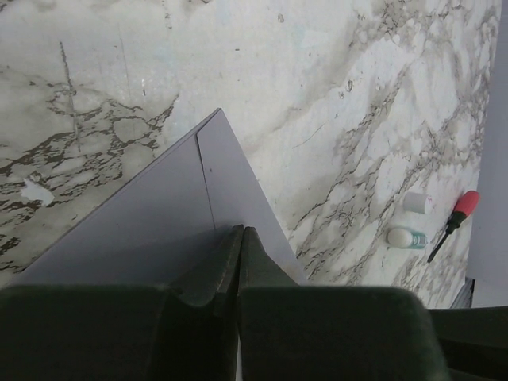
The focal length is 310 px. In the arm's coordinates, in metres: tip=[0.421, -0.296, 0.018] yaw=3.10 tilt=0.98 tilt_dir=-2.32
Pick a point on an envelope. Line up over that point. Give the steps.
Envelope: at (158, 213)
Going straight down, the gripper lands at: (234, 230)
Offset right in the image: about -0.041 m
Offset up in the image: about 0.016 m
Image right, in the arm's axes = (cos(yaw), sin(yaw)) = (cos(3.10), sin(3.10)) = (-0.999, 0.042)
Image up, in the arm's axes = (-sin(yaw), cos(yaw)) = (-0.042, -0.999)
Move = offset right * image right + offset up * image up = -0.041 * (-0.999, 0.042) + 0.016 * (-0.042, -0.999) = (0.040, -0.018) m
New position = tip + move = (0.421, -0.296) + (0.040, -0.018) = (0.461, -0.314) m
Length of the move = sqrt(0.040^2 + (-0.018)^2) = 0.044 m
Lined up already (within 0.02 m)? 0.044 >= 0.02, so no
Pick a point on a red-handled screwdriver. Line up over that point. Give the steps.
Red-handled screwdriver: at (459, 215)
Going straight down, the gripper lands at: (234, 230)
Offset right in the image: about 0.426 m
Offset up in the image: about -0.070 m (measured in the arm's xy plane; from this camera angle, the point appears above the landing spot)
Image right, in the arm's axes = (cos(yaw), sin(yaw)) = (cos(3.10), sin(3.10)) = (-0.999, 0.042)
Image up, in the arm's axes = (-sin(yaw), cos(yaw)) = (-0.042, -0.999)
Move = offset right * image right + offset up * image up = 0.426 * (-0.999, 0.042) + (-0.070) * (-0.042, -0.999) = (-0.423, 0.088) m
New position = tip + move = (0.421, -0.296) + (-0.423, 0.088) = (-0.002, -0.208) m
Length of the move = sqrt((-0.423)^2 + 0.088^2) = 0.432 m
Lined up already (within 0.02 m)? 0.432 >= 0.02, so no
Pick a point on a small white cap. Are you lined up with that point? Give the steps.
Small white cap: at (417, 203)
Going straight down, the gripper lands at: (234, 230)
Offset right in the image: about 0.226 m
Offset up in the image: about -0.021 m (measured in the arm's xy plane; from this camera angle, the point appears above the landing spot)
Image right, in the arm's axes = (cos(yaw), sin(yaw)) = (cos(3.10), sin(3.10)) = (-0.999, 0.042)
Image up, in the arm's axes = (-sin(yaw), cos(yaw)) = (-0.042, -0.999)
Move = offset right * image right + offset up * image up = 0.226 * (-0.999, 0.042) + (-0.021) * (-0.042, -0.999) = (-0.225, 0.030) m
New position = tip + move = (0.421, -0.296) + (-0.225, 0.030) = (0.196, -0.266) m
Length of the move = sqrt((-0.225)^2 + 0.030^2) = 0.227 m
Lined up (within 0.02 m)? 0.227 >= 0.02, so no
